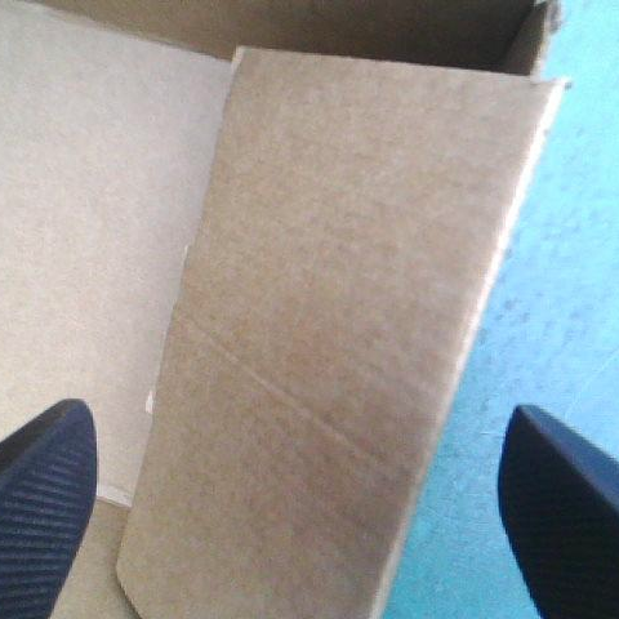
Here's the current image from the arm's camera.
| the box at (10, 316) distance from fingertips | 19.1 centimeters |
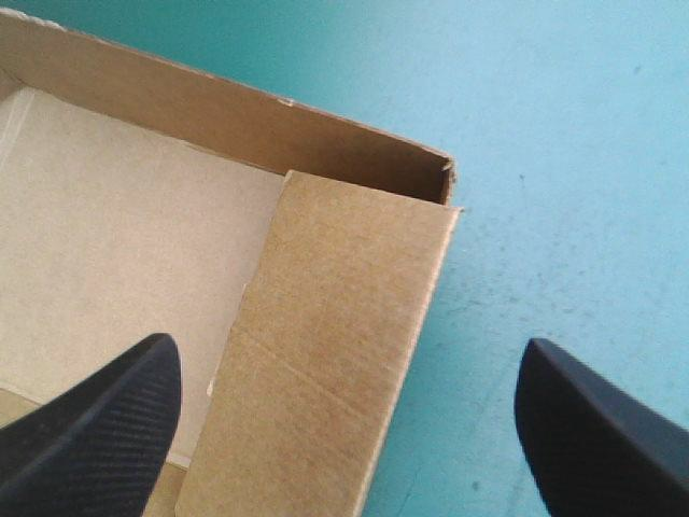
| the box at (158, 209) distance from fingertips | 24.6 centimeters |
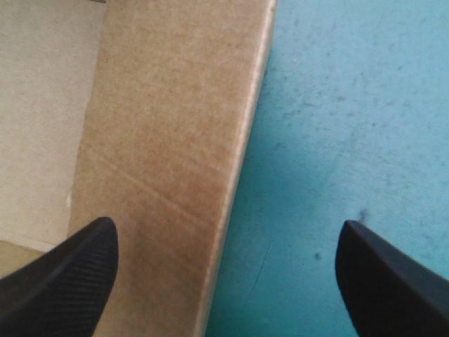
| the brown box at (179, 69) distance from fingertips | 6.7 centimeters |
